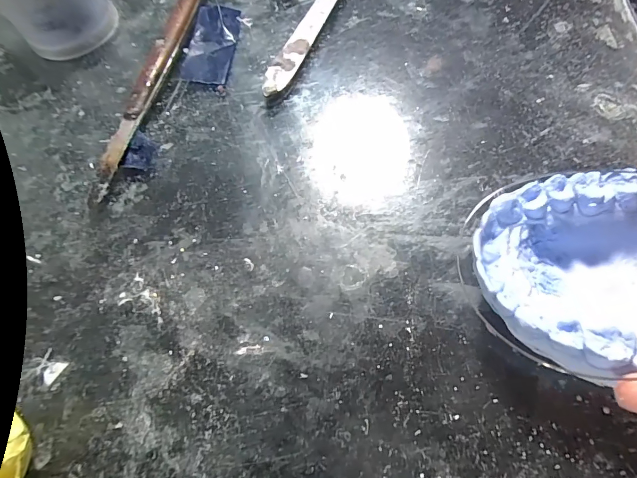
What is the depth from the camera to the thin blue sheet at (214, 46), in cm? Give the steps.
Edges: (222, 5), (200, 85)
True span parallel to the image plane ~ 4.0 cm
Span in the image = sqrt((222 - 200)**2 + (85 - 5)**2) = 83 px
Focal length ~ 380 px
Depth = focal length * true span / span in the image = 380 * 4.0 / 83 = 18.3 cm
